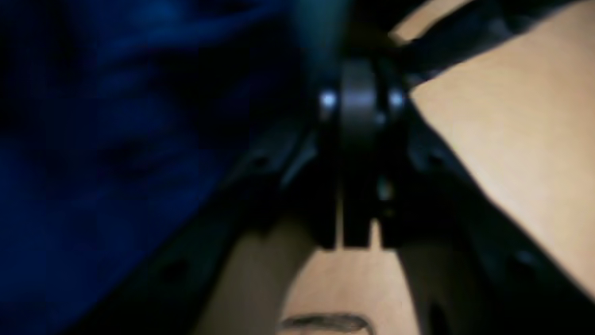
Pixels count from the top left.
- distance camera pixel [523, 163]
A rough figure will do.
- About 1.12 meters
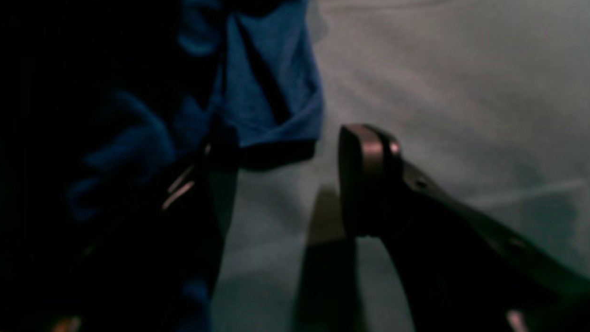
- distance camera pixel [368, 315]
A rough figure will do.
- About 0.10 meters
